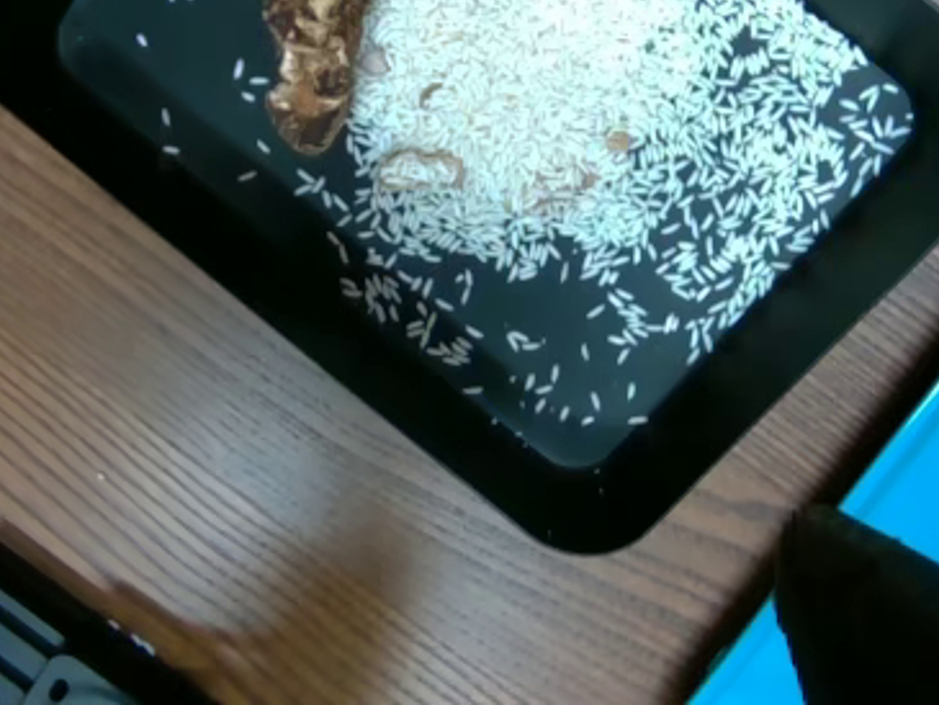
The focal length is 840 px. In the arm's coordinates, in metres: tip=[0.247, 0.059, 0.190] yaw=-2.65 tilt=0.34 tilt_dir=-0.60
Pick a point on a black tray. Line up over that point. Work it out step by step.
Black tray: pixel (590, 487)
Where the gripper would land: (473, 260)
Gap right in the picture ≈ 0.043 m
Gap up in the picture ≈ -0.077 m
Picture right, in the arm's axes = (cos(yaw), sin(yaw)) = (cos(-2.65), sin(-2.65)) = (-0.882, -0.472)
Picture up, in the arm's axes = (-sin(yaw), cos(yaw)) = (0.472, -0.882)
Move = gap right × picture right + gap up × picture up = 0.043 × (-0.882, -0.472) + (-0.077) × (0.472, -0.882) = (-0.074, 0.048) m
Target = tip + move = (0.247, 0.059) + (-0.074, 0.048) = (0.173, 0.107) m
Length of the move = √((-0.074)² + 0.048²) = 0.088 m
Already lined up (within 0.02 m)? 0.088 ≥ 0.02, so no
